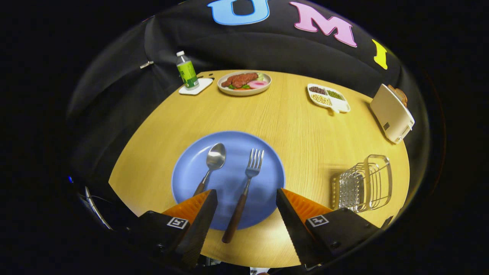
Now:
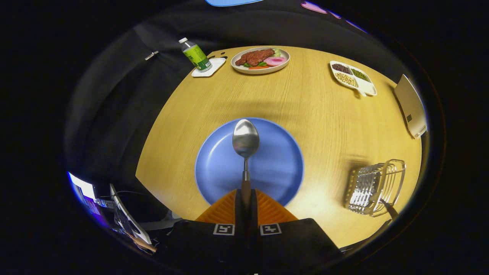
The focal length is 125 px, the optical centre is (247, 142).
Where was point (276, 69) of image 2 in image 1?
[257, 91]
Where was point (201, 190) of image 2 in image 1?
[177, 199]
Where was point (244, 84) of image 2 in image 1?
[227, 104]
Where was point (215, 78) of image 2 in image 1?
[200, 97]
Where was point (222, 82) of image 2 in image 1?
[207, 101]
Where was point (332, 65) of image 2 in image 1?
[309, 88]
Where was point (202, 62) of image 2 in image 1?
[191, 79]
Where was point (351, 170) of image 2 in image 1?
[332, 178]
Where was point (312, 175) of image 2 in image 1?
[293, 185]
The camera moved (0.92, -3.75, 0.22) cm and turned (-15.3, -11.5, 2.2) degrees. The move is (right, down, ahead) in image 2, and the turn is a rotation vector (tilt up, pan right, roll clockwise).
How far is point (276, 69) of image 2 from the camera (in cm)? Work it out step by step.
In image 1: (257, 91)
Lens distortion: too large to triangulate
Depth ≈ 28.7 cm
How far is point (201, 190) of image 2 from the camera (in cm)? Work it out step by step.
In image 1: (177, 199)
Lens distortion: too large to triangulate
Depth ≈ 21.0 cm
